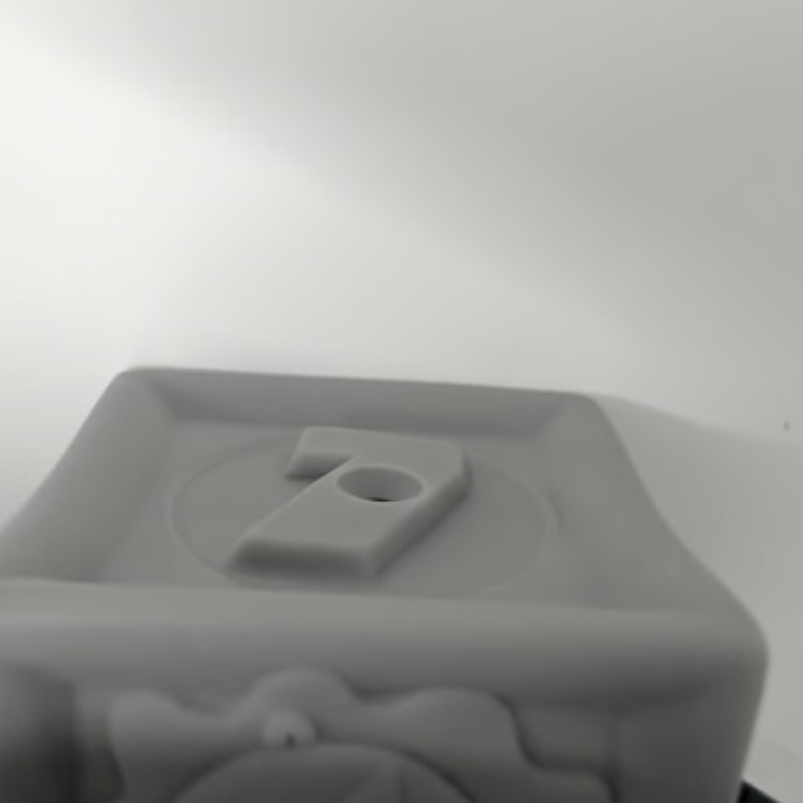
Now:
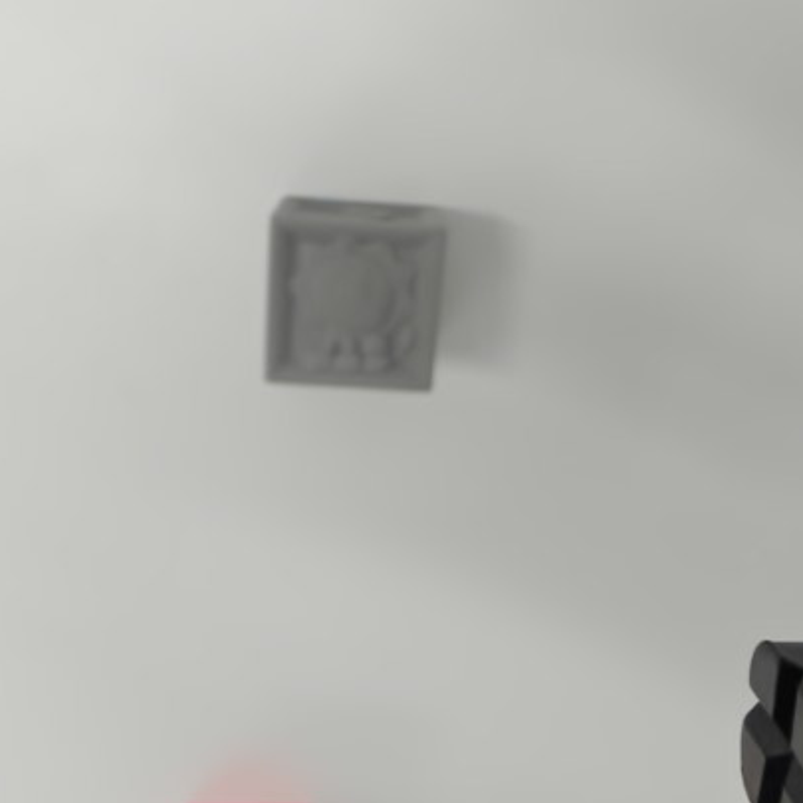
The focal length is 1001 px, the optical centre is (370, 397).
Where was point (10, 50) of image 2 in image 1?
out of view
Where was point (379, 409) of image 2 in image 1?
out of view
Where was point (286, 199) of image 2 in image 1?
[132, 374]
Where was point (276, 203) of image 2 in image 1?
[104, 383]
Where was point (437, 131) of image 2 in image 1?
[616, 160]
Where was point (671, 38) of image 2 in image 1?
out of view
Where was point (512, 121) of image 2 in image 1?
out of view
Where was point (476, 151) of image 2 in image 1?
[743, 223]
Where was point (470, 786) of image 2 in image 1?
out of view
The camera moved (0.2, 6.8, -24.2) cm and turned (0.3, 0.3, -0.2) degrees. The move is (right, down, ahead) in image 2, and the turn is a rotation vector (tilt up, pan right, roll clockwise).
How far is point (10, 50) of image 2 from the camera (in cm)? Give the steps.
In image 1: out of view, so can't triangulate
Estimated depth ≈ 34.1 cm
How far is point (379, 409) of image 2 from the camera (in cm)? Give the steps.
In image 1: out of view, so can't triangulate
Estimated depth ≈ 37.6 cm
